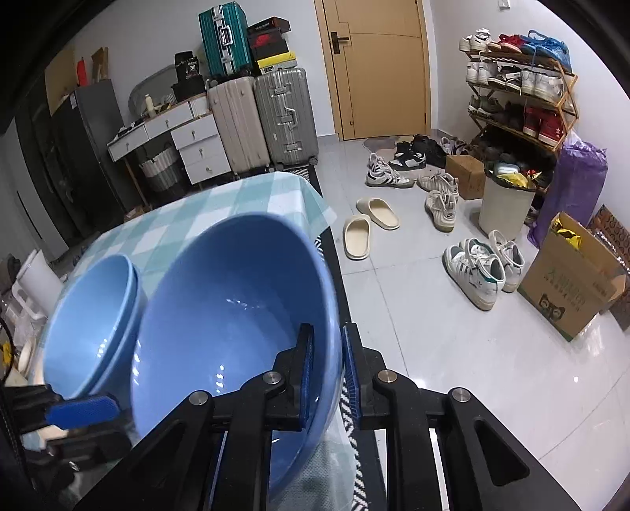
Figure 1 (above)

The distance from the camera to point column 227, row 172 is 176 centimeters.
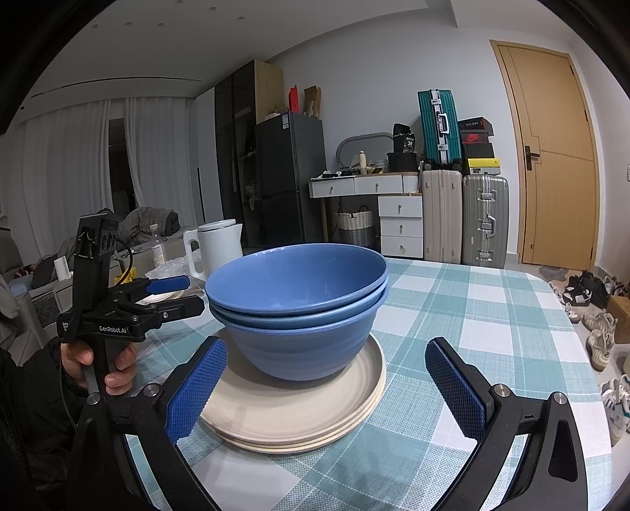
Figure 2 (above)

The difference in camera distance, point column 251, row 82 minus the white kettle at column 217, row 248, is 153 centimeters.
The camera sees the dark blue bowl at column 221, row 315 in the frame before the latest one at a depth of 21 centimeters.
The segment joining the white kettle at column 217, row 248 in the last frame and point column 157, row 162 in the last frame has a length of 306 centimeters.
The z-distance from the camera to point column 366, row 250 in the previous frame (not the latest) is 101 centimeters.
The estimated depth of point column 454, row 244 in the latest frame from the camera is 175 centimeters.
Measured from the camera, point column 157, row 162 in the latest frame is 255 centimeters away.
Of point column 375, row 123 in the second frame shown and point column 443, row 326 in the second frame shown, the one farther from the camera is point column 375, row 123 in the second frame shown.
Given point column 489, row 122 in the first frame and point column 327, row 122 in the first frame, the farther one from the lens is point column 327, row 122 in the first frame.
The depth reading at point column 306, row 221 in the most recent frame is 247 centimeters.
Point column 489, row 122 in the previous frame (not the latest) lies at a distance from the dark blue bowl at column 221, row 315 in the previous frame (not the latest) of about 165 centimeters.
